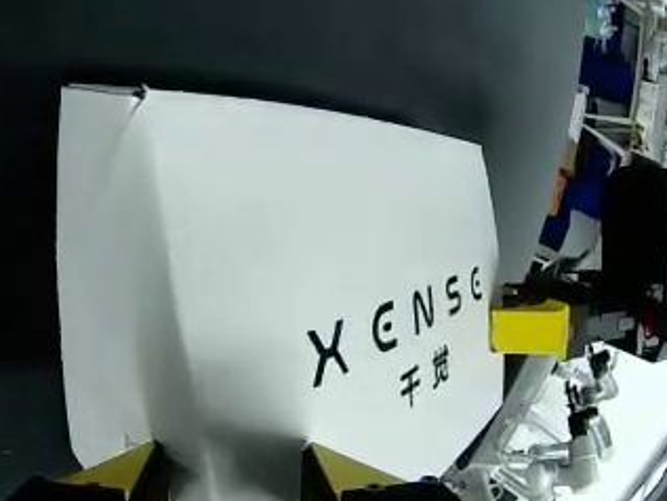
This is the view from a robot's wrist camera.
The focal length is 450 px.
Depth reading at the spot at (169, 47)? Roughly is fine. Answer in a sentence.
I'd estimate 0.13 meters.

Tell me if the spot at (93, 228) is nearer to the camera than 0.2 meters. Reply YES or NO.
YES.

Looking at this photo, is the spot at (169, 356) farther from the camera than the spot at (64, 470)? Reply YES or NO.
NO.

